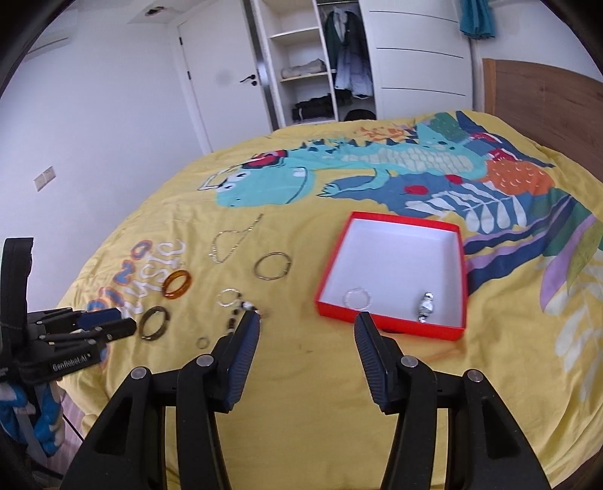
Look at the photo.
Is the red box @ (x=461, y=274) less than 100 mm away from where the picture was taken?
nope
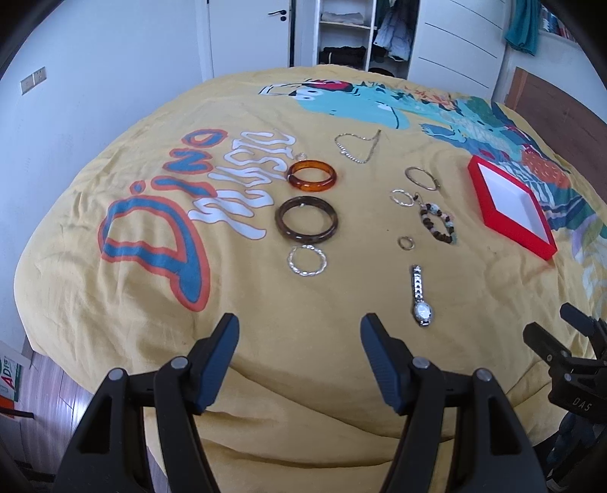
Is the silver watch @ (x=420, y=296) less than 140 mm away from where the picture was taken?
nope
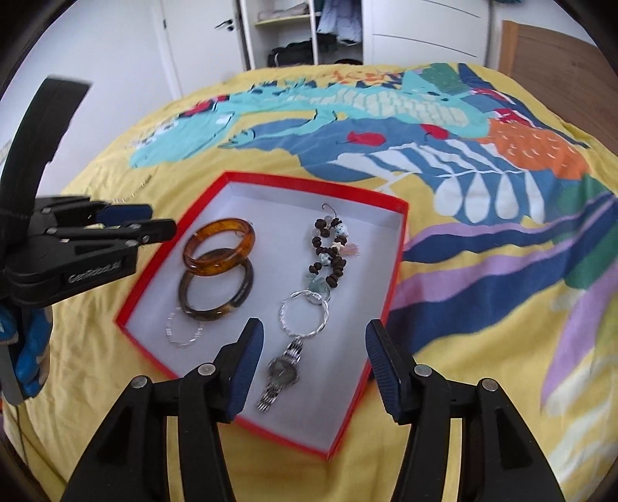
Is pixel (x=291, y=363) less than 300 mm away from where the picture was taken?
yep
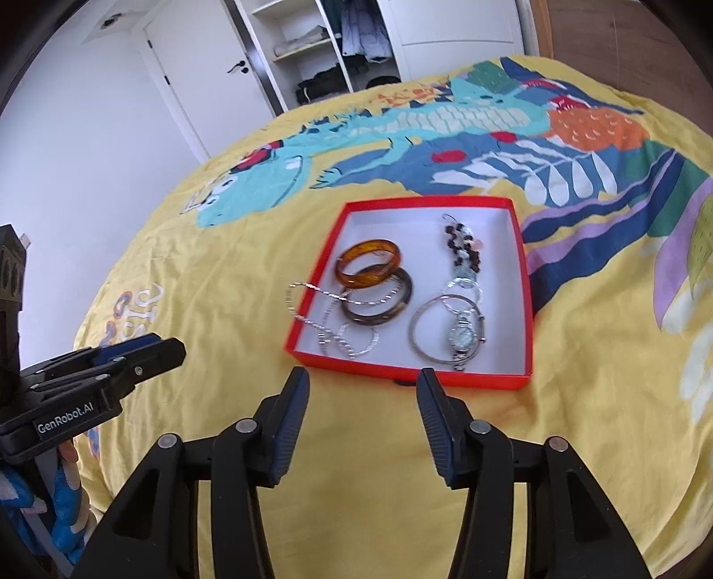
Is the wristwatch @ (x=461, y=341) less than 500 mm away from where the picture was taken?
yep
